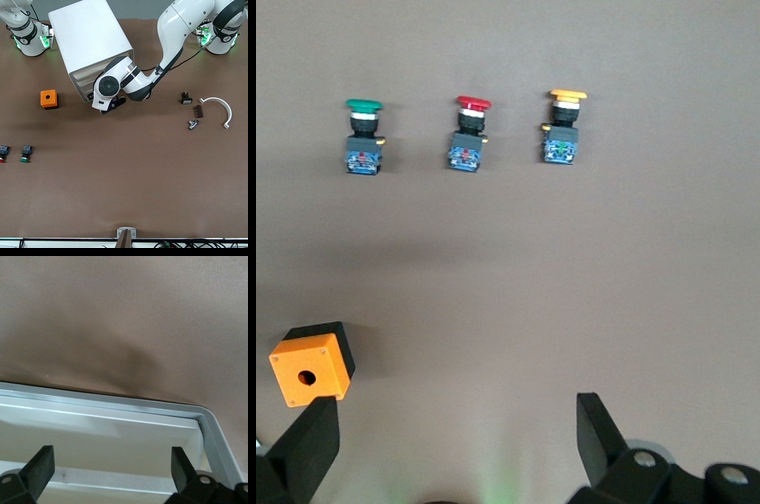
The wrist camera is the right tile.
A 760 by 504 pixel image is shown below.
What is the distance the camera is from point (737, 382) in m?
0.618

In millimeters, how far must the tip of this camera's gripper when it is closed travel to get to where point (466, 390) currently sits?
440

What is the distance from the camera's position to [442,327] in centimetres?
54.1

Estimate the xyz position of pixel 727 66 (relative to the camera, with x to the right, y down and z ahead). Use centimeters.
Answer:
(24.5, -20.7, 46.6)

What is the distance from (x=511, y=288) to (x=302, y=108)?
0.326 meters

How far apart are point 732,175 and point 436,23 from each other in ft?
1.273

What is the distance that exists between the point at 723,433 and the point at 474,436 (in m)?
0.390

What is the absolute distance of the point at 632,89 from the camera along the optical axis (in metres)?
0.464

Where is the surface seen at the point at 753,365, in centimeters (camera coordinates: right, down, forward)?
(35.7, 16.5, 61.0)

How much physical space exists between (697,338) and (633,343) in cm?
9.2

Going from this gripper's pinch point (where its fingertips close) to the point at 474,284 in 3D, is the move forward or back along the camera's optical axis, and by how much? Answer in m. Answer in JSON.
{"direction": "forward", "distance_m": 0.362}

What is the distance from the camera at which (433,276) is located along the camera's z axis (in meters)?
0.516

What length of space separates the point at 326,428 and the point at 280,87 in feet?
1.377

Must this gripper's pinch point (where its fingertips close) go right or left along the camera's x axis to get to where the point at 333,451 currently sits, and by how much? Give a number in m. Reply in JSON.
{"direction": "left", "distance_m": 0.044}

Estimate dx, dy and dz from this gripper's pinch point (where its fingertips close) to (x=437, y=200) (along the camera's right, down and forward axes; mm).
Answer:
(-64, -121, 322)

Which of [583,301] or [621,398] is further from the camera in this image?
[621,398]

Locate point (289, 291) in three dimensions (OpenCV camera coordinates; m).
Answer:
(-0.280, 0.051, 0.503)

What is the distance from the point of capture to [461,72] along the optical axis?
44.0 centimetres

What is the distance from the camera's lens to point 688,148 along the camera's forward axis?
493 millimetres

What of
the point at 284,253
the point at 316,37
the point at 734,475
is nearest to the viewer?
the point at 734,475

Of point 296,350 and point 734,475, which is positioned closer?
point 734,475

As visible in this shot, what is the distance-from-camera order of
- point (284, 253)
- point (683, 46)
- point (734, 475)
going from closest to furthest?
1. point (734, 475)
2. point (683, 46)
3. point (284, 253)

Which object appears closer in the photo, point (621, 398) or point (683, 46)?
point (683, 46)

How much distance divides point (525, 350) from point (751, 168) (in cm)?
36.6

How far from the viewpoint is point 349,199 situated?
47.3cm

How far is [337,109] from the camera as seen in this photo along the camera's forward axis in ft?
1.443

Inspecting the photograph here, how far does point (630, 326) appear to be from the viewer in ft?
1.863
